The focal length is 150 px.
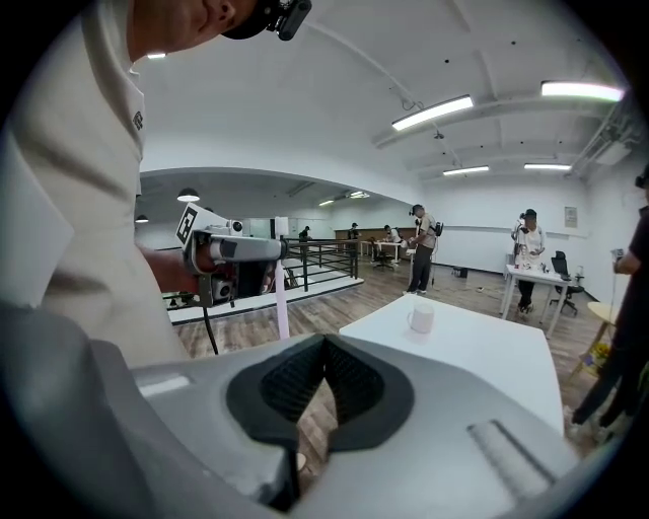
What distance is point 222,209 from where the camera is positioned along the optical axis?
451.8cm

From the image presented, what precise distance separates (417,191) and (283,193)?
4.76 meters

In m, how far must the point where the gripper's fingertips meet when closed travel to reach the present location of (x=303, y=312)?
2.27

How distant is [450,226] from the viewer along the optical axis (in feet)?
14.76

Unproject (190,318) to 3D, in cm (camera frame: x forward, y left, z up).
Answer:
(168.3, 194.8, -86.8)

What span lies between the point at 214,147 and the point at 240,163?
47.3 centimetres

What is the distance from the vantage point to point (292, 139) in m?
2.21

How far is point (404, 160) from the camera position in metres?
4.04

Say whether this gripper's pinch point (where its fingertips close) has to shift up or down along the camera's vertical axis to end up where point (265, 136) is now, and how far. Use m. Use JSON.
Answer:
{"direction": "up", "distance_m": 2.002}

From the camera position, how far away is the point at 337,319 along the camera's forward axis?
2.02 meters

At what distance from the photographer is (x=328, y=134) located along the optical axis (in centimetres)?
257.5

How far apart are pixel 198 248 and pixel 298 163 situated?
8.916 feet

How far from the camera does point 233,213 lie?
4.68 m

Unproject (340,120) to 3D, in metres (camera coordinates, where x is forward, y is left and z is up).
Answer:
(2.599, -0.302, 2.950)

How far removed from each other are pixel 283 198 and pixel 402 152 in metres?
4.05

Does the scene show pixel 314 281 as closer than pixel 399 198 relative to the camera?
Yes

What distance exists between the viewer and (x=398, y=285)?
10.743ft

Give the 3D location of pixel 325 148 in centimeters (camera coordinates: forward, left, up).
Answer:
(258.9, 2.0, 212.7)

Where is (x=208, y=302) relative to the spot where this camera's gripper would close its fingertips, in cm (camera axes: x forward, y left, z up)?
(7.5, 16.0, -1.0)

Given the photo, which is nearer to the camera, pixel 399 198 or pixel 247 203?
pixel 399 198

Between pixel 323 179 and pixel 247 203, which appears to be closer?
pixel 323 179

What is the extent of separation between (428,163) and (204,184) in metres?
7.27

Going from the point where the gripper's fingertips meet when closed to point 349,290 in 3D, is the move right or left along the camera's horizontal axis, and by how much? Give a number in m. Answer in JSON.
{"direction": "right", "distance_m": 0.487}

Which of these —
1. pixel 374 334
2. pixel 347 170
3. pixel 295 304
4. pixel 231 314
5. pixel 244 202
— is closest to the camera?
pixel 374 334

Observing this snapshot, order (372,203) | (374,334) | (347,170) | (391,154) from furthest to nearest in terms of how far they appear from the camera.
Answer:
1. (372,203)
2. (391,154)
3. (347,170)
4. (374,334)

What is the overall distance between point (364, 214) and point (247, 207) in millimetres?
4285

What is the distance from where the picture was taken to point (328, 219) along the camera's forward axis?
19.011 ft
